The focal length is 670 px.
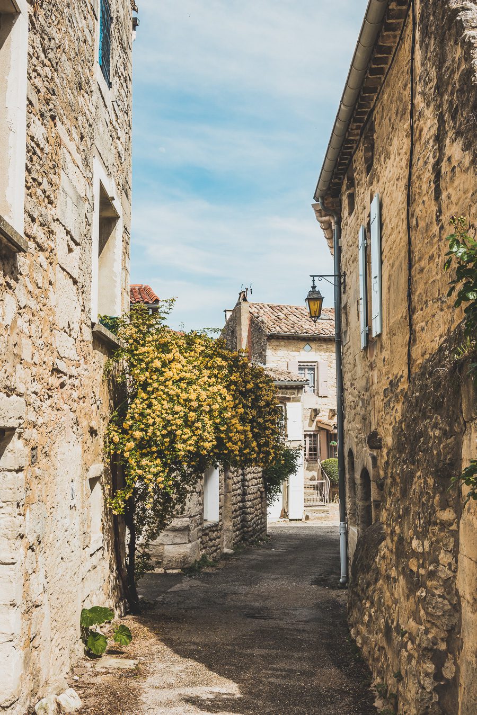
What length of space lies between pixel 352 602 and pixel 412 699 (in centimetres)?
317

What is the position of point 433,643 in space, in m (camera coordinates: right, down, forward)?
(1.15, 1.68, 3.94)

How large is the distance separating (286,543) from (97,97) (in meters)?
13.5

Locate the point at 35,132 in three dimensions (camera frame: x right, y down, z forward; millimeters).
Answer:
(-1302, -1448, 4316)

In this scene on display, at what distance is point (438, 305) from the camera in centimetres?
472

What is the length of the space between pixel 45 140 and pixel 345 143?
516cm

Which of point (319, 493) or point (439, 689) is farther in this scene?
point (319, 493)

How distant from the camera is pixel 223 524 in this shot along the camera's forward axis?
14703 mm

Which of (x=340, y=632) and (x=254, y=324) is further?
(x=254, y=324)

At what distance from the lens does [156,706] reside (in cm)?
486

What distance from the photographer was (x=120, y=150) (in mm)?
7809

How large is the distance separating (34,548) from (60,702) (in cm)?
112

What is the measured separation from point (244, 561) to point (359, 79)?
31.6ft

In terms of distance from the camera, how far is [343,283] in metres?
10.4

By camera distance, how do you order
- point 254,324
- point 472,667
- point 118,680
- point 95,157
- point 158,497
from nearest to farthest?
point 472,667 < point 118,680 < point 95,157 < point 158,497 < point 254,324

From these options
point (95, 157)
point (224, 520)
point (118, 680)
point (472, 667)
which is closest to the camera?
point (472, 667)

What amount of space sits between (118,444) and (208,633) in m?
2.25

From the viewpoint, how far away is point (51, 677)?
4.66 m

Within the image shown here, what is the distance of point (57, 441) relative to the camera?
16.3 feet

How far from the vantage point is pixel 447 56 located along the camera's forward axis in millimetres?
4605

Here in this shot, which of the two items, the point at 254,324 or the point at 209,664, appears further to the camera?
the point at 254,324

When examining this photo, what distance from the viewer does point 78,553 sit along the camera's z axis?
555 cm

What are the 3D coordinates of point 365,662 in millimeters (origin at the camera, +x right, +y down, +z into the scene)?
(1125, 2703, 5957)
